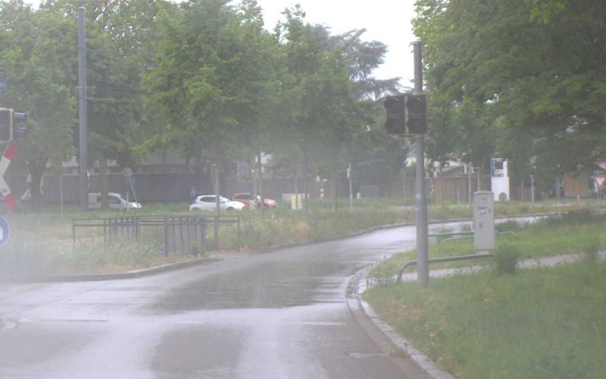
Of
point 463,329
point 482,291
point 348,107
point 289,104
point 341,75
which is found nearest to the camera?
point 463,329

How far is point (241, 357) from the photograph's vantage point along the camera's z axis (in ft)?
61.7

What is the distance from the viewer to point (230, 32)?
175 ft

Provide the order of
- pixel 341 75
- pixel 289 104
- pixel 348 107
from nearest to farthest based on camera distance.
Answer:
pixel 289 104, pixel 341 75, pixel 348 107

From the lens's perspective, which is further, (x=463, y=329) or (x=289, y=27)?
(x=289, y=27)

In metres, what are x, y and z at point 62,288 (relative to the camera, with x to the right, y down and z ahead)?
(-4.33, 1.76, 34.58)

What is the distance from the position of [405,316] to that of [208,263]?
18690 millimetres

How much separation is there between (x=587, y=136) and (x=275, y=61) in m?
8.99

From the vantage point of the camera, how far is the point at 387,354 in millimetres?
19238

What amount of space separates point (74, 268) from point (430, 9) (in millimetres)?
46089

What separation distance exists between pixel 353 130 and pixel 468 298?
43.2m

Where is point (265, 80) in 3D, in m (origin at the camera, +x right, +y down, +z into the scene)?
(-1.03, -2.99, 53.18)

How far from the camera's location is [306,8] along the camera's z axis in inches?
2645

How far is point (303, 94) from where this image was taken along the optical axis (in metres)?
59.5

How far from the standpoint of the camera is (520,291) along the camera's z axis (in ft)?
78.8

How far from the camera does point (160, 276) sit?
37043 millimetres

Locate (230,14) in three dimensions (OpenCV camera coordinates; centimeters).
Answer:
(-200, -479, 5338)

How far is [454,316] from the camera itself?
22.2 m

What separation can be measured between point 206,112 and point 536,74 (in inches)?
410

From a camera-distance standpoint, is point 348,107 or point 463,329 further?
point 348,107

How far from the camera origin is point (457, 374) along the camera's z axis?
16.7m

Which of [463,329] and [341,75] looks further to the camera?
[341,75]

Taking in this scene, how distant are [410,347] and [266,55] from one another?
111ft
